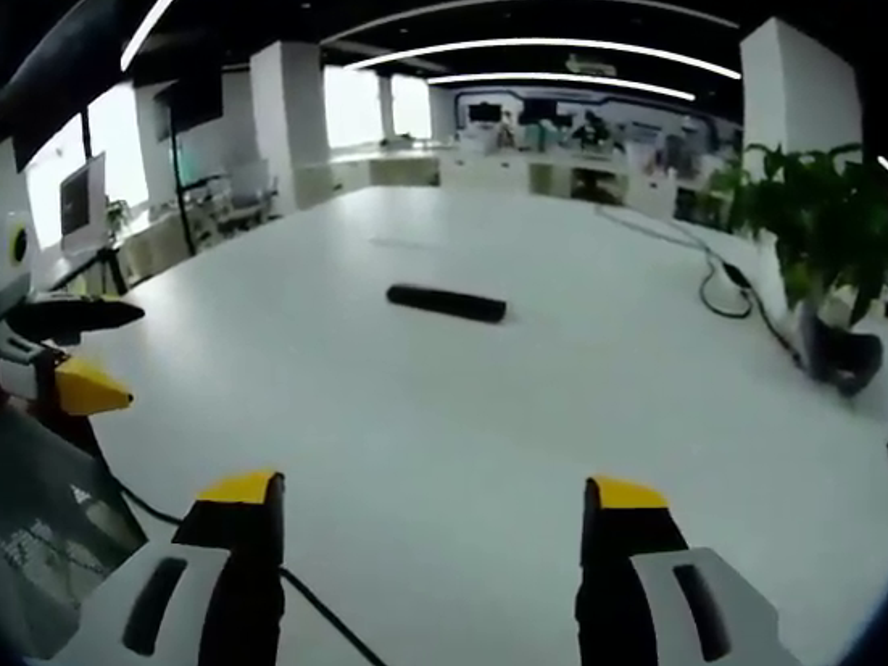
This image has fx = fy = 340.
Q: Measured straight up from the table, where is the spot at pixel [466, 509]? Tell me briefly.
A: Relative to the table, the height of the spot at pixel [466, 509] is 0.000 metres.
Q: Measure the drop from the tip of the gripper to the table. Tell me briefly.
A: The tool tip's height over the table is 0.093 metres.
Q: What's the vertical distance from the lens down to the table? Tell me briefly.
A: The camera is 0.206 metres above the table.
